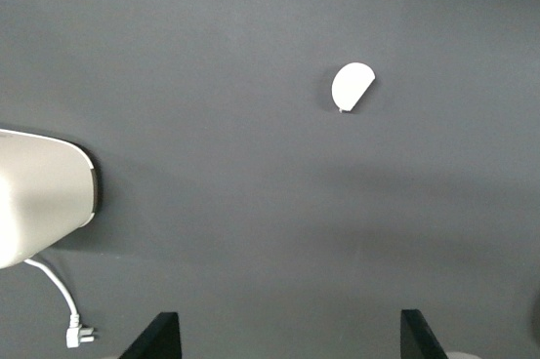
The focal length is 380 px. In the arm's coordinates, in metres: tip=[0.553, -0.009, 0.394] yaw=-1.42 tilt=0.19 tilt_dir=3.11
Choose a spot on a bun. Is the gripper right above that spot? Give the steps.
Bun: at (352, 86)
Going straight down, the gripper lands at: (317, 159)
Offset right in the image ≈ 0.048 m
Offset up in the image ≈ 0.103 m
Image right, in the arm's axes = (cos(yaw), sin(yaw)) = (cos(-1.42), sin(-1.42)) = (0.150, -0.989)
Image up, in the arm's axes = (-sin(yaw), cos(yaw)) = (0.989, 0.150)
Move = offset right × image right + offset up × image up = 0.048 × (0.150, -0.989) + 0.103 × (0.989, 0.150) = (0.109, -0.032) m
New position = tip + move = (0.553, -0.009) + (0.109, -0.032) = (0.662, -0.041) m
Distance to move = √(0.109² + (-0.032)²) = 0.114 m
Lined up (within 0.02 m)? 0.114 ≥ 0.02, so no
